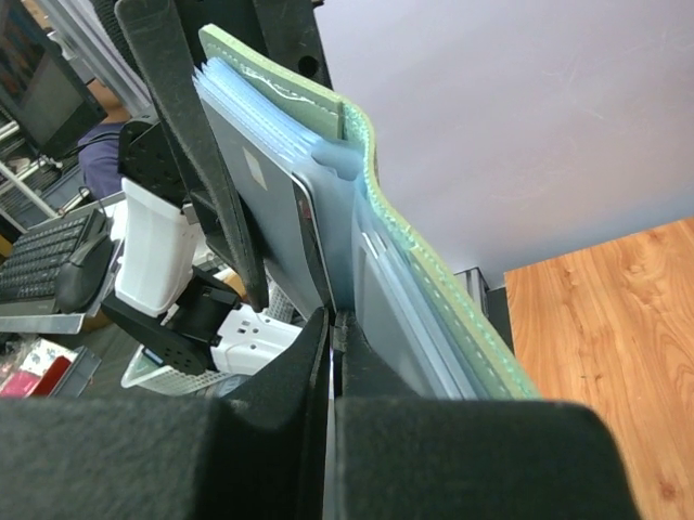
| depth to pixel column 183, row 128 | 0.163 m. |
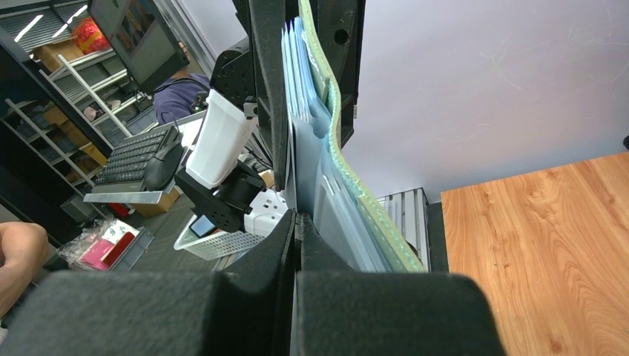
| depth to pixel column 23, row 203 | 3.524 m. |
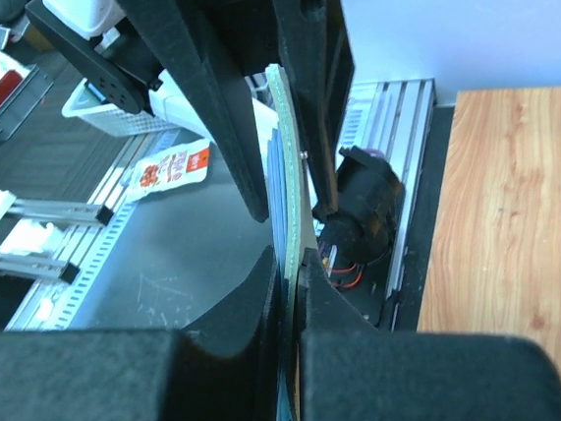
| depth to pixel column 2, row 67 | 3.107 m. |
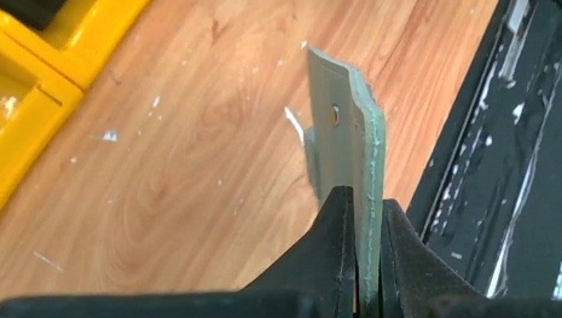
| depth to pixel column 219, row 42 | 0.431 m. |
